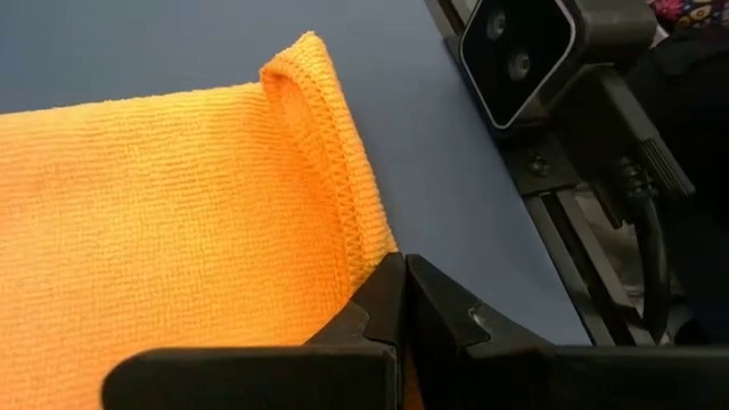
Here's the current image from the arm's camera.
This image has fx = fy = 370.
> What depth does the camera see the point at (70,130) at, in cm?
~10.8 centimeters
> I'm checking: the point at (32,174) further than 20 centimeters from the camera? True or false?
false
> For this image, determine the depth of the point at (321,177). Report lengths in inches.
~4.5 inches
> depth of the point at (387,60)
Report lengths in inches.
~5.2 inches
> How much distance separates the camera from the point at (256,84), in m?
~0.124 meters
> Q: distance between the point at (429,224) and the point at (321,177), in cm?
~3.6 centimeters
